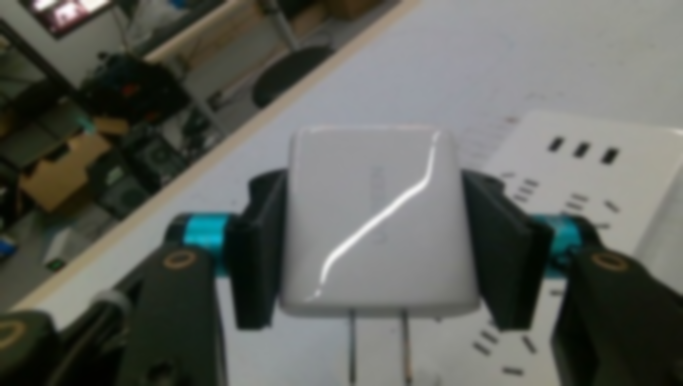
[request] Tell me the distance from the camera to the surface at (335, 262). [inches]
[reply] 3.2 inches
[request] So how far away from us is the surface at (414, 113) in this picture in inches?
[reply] 13.3 inches
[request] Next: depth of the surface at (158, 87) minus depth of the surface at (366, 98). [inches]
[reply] 82.9 inches
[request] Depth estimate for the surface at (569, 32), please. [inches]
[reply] 12.9 inches
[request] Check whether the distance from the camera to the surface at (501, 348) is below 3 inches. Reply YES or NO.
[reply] NO
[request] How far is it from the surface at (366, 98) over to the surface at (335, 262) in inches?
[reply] 13.0 inches
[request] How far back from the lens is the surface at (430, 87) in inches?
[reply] 14.1 inches
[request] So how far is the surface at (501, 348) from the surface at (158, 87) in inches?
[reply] 111.9 inches
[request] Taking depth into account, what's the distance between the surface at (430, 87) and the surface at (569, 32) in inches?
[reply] 5.3 inches
